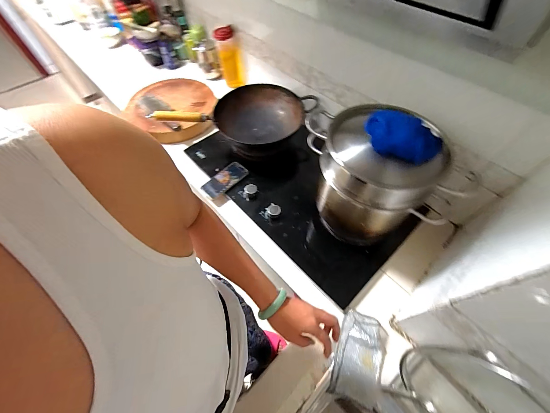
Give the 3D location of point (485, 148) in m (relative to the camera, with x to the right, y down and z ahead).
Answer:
(0.507, -0.139, 0.585)

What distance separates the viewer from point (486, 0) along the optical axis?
32.7cm

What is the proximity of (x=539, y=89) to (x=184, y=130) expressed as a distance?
995 millimetres

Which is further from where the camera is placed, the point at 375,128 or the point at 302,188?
the point at 302,188

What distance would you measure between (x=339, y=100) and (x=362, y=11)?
0.292m

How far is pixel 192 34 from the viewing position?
117.8cm

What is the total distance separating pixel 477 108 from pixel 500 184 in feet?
0.682

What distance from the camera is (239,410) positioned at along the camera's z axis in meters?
0.542

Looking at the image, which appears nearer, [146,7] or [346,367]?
[346,367]

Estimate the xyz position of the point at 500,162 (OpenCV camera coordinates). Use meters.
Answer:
(0.531, -0.104, 0.574)

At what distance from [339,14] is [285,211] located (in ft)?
2.116

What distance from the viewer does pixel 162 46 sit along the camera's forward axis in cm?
122.3

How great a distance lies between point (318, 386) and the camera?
557 mm

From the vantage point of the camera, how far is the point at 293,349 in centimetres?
60.9

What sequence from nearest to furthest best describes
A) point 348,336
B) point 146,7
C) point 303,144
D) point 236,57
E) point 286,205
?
1. point 348,336
2. point 303,144
3. point 286,205
4. point 236,57
5. point 146,7

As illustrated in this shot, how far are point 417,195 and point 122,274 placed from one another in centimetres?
53.1

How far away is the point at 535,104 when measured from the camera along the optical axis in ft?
1.598

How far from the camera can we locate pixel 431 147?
506mm

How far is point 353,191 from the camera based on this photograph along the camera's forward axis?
55.4 centimetres

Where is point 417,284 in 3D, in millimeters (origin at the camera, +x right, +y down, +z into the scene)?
(396, 218, 678)

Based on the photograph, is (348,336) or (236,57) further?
(236,57)

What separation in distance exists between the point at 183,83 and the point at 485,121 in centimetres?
112.1

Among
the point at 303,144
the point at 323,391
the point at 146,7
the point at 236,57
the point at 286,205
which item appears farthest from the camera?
the point at 146,7
